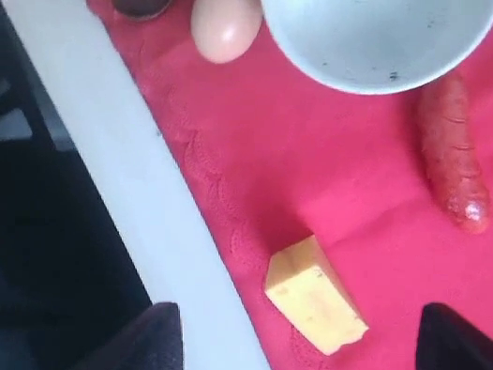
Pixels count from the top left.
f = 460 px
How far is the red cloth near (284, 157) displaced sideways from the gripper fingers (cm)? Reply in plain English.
Approximately 0.8 centimetres to the left.
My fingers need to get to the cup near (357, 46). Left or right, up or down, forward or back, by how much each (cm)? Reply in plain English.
That's 3.8 centimetres to the right, 6.6 centimetres up and 20.7 centimetres forward.
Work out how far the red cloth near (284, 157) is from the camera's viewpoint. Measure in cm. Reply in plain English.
Looks like 30.3 centimetres.
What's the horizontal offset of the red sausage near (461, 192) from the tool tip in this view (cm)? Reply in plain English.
Maybe 9.2 centimetres to the right.
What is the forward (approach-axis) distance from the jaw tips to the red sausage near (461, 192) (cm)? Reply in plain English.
Roughly 14.4 centimetres.
